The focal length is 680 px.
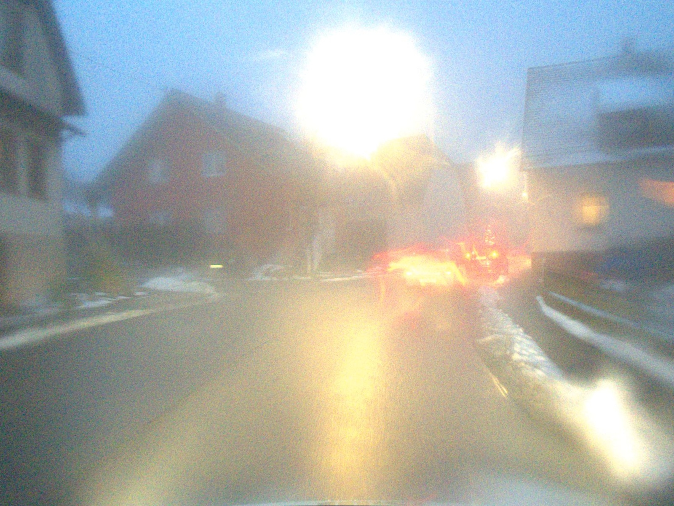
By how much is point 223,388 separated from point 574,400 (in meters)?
3.54

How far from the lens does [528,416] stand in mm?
6465

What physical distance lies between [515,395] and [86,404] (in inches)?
173

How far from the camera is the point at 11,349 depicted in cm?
1010

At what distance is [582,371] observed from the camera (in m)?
8.26

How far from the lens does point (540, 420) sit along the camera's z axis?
634 centimetres

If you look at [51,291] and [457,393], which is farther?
[51,291]

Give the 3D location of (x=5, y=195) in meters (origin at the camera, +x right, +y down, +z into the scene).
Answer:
(-7.46, -1.22, 15.30)

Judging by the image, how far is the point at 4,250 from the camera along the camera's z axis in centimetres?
1535

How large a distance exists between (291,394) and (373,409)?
105 centimetres

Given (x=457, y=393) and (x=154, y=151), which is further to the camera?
(x=154, y=151)

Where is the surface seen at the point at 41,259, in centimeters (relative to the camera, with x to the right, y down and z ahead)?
(-750, 17, 1722)

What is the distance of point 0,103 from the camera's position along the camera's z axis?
49.8ft

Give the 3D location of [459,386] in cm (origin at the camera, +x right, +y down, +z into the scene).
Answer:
(141, 146, 785)

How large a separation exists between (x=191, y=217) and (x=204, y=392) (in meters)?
30.2

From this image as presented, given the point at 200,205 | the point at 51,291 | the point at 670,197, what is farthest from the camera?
the point at 200,205

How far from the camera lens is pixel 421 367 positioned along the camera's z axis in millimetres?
8977

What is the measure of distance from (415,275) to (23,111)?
11.8 metres

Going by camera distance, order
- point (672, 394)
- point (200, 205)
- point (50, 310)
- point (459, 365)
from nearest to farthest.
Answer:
point (672, 394), point (459, 365), point (50, 310), point (200, 205)

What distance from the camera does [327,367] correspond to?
29.4 feet

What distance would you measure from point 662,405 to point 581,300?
682cm

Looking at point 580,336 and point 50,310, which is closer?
point 580,336

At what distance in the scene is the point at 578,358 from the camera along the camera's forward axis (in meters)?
9.30
